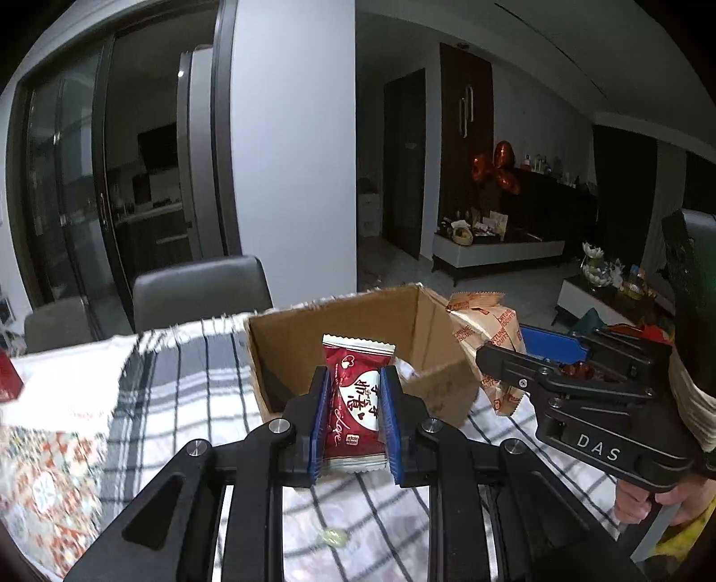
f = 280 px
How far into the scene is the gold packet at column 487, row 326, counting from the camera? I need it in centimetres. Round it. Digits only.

15

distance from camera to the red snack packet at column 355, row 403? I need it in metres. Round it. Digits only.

0.11

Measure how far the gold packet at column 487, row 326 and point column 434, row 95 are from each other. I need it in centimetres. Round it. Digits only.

266

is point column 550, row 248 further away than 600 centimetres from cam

No

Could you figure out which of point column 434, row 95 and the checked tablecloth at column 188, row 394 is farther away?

point column 434, row 95

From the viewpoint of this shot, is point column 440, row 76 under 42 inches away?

No

